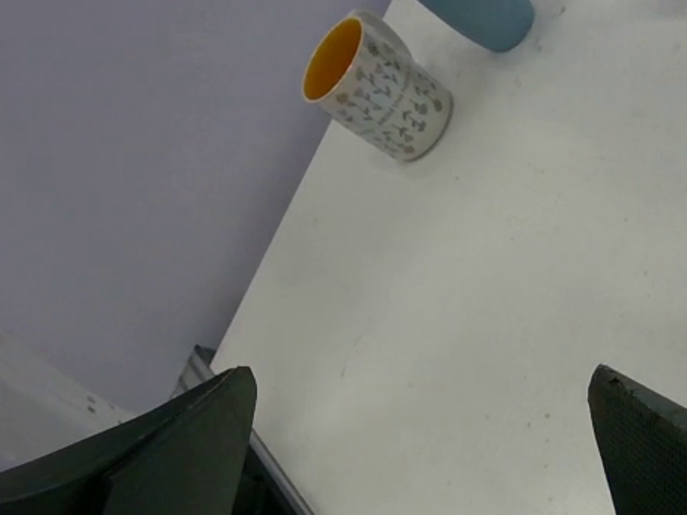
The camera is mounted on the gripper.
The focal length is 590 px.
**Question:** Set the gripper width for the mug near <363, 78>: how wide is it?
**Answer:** 3.5 in

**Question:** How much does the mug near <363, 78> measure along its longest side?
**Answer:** 5.5 in

